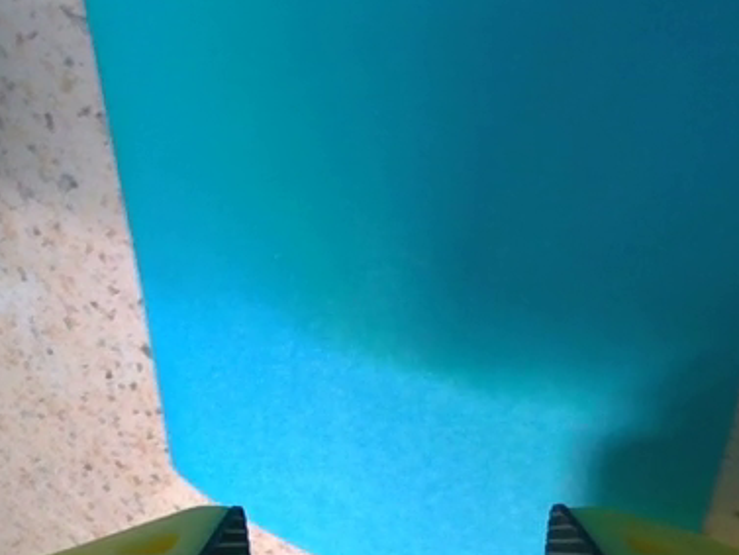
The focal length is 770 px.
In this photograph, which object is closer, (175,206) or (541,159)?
(541,159)

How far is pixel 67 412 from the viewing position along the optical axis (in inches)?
7.93

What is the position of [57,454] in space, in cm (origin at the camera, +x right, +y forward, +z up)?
(-8.9, 22.1, -5.0)

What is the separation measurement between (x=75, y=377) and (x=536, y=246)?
0.455 feet

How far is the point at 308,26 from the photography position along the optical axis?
92 mm

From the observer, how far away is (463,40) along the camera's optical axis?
0.262 ft

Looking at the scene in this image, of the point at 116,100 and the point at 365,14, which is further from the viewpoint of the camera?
the point at 116,100

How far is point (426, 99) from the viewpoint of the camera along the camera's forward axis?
3.39 inches

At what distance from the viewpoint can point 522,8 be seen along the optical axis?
0.07 m

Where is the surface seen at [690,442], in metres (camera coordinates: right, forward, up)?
(0.035, 0.084, -0.018)

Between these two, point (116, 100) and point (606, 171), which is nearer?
point (606, 171)

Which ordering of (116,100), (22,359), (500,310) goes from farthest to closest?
(22,359), (116,100), (500,310)

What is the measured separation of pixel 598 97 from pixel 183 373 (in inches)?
4.10

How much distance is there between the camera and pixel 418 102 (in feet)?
0.29

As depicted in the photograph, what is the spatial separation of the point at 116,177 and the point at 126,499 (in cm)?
10.2

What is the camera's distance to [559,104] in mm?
76

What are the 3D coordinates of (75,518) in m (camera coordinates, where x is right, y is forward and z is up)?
(-0.089, 0.236, -0.073)

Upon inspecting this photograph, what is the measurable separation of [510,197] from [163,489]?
0.13 meters

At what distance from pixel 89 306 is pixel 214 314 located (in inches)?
1.79

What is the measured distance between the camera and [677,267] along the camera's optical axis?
0.249ft

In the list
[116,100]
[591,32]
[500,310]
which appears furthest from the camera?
[116,100]

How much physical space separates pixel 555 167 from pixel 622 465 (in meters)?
0.04

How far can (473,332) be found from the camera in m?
0.10
